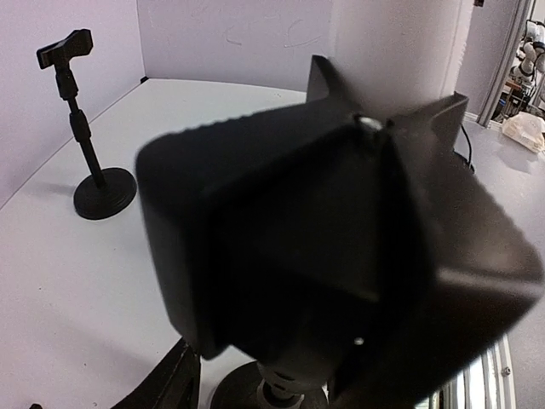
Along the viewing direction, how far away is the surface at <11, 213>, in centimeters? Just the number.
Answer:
37.8
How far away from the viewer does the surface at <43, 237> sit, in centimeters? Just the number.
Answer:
35.0
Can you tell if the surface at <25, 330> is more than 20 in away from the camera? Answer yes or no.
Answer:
No
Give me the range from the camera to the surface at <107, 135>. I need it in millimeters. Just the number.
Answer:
557
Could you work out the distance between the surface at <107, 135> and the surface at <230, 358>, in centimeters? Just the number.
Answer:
52.1
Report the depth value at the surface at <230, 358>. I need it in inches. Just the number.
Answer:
10.3
